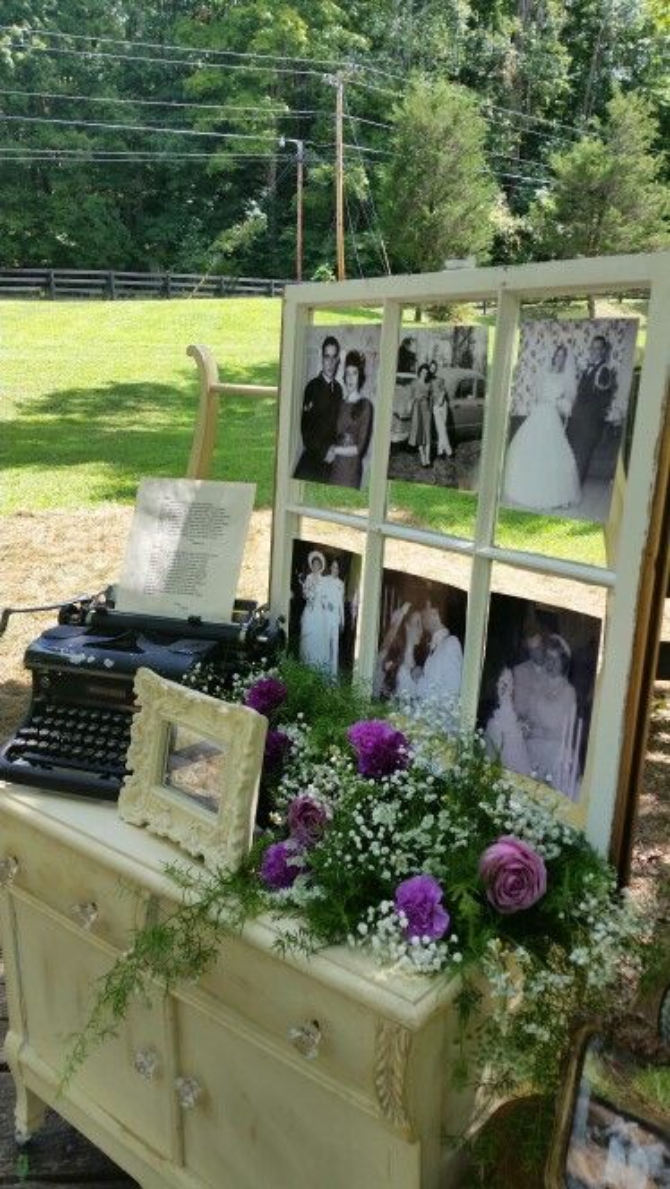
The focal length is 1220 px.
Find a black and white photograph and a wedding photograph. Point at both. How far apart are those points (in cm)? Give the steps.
Black and white photograph: at (568, 416), depth ~ 149.8 cm
Wedding photograph: at (540, 690), depth ~ 157.8 cm
Offset in the image plane ~ 34.5 cm
Depth offset = 157.8 - 149.8 = 8.0 cm
Total distance = sqrt(offset in the image plane**2 + depth offset**2) = sqrt(34.5**2 + 8.0**2) = 35.4 cm
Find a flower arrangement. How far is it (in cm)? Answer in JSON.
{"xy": [409, 880], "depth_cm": 144.0}
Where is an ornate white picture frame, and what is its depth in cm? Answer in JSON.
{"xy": [194, 770], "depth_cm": 163.0}
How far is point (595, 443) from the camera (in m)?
1.475
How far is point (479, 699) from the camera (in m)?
1.649
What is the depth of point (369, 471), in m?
1.772
